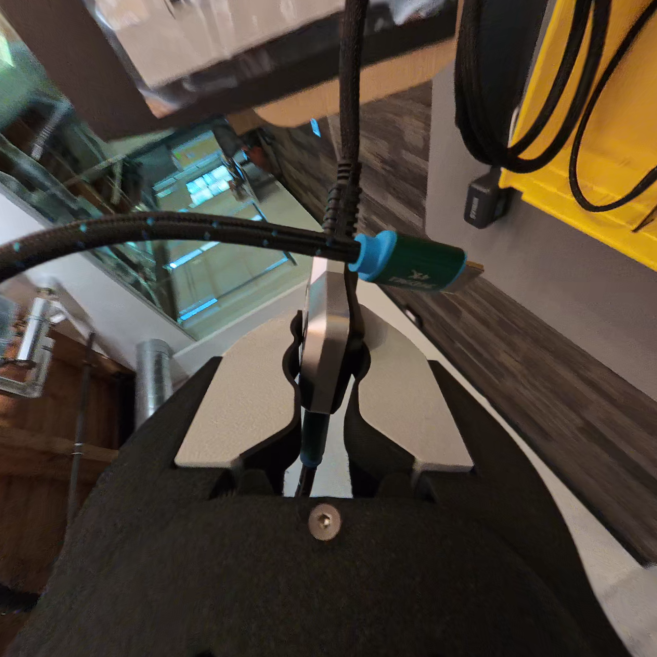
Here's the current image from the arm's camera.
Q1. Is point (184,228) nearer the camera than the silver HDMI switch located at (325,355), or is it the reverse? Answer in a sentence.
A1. Checking point (184,228) against the silver HDMI switch located at (325,355), the one with less depth is point (184,228).

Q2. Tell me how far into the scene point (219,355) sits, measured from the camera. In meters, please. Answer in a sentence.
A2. Point (219,355) sits 3.53 m from the camera.

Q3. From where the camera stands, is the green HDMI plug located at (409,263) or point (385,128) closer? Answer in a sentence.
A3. Between the green HDMI plug located at (409,263) and point (385,128), the lens is nearest to the green HDMI plug located at (409,263).

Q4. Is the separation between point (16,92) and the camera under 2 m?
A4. No

